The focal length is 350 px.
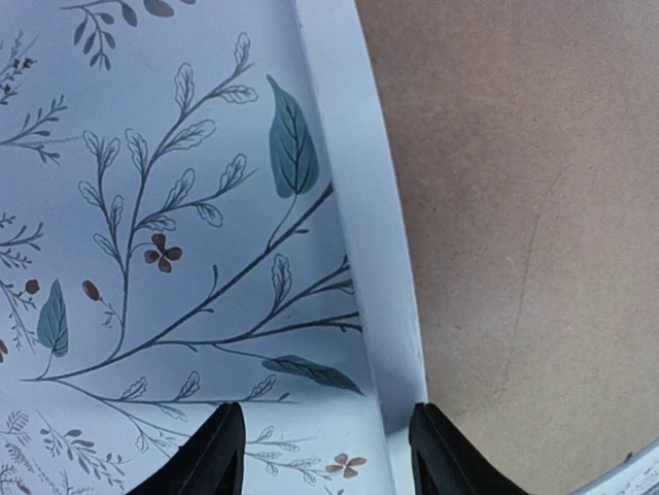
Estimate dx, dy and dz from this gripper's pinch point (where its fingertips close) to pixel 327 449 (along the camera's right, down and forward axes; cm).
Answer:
(0.0, 2.5, 2.2)

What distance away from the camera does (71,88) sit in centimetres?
8.8

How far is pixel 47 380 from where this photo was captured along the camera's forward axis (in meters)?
0.108

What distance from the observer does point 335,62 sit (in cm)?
8.8

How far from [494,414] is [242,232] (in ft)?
0.352

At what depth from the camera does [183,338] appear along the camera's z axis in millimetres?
106

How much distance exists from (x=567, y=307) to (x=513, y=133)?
6.2 cm

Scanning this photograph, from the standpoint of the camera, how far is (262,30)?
0.291 ft

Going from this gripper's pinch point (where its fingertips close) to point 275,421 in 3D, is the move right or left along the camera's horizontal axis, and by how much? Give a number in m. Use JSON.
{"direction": "left", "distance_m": 0.018}

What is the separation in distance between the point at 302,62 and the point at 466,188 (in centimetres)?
5.9

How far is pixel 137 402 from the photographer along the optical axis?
0.362 ft

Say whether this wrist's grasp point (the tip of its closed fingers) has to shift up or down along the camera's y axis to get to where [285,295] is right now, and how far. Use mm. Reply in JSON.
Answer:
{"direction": "up", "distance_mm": 36}

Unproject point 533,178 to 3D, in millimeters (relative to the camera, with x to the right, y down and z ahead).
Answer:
(63, -19, 93)

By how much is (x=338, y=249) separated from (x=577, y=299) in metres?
0.085

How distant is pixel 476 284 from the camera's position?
9.8 centimetres

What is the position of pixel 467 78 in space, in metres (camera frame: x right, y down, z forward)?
(0.041, -0.047, 0.088)

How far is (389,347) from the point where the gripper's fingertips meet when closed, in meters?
0.029

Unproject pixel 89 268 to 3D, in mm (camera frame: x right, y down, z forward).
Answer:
(-80, 9, 100)

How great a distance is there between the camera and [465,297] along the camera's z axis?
0.099m

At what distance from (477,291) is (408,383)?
0.037m

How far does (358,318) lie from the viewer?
106 mm

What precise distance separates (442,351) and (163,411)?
0.102 m

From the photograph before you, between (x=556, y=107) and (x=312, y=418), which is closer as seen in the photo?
(x=556, y=107)

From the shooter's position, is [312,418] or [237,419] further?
[312,418]
